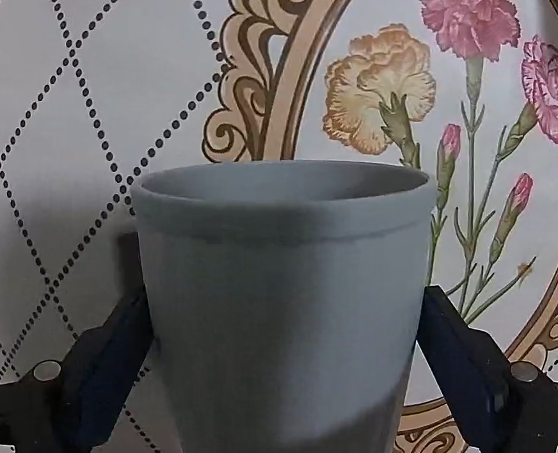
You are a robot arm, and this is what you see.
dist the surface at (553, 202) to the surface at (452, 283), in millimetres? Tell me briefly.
The distance of the surface at (553, 202) from the surface at (452, 283) is about 65 millimetres.

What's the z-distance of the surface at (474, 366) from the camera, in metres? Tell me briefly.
Seen from the camera, the surface at (474, 366) lies at a depth of 0.076 metres.

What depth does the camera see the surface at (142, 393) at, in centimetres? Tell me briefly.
From the lens, the surface at (142, 393) is about 17.5 centimetres away.

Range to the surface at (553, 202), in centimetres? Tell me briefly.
In camera coordinates, the surface at (553, 202) has a depth of 15.6 centimetres.

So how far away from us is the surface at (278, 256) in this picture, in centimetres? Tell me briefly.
Measured from the camera, the surface at (278, 256) is 7.6 centimetres away.

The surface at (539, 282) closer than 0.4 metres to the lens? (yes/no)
Yes

